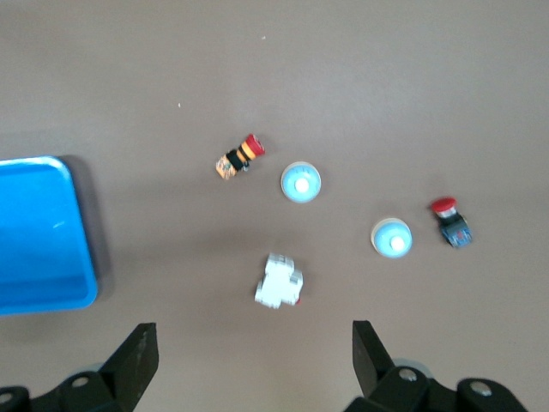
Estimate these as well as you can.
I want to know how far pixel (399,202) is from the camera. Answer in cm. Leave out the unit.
54.5
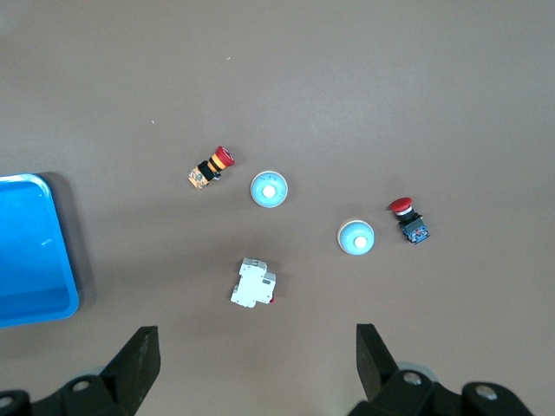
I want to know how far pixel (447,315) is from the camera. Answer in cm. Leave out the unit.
63.4
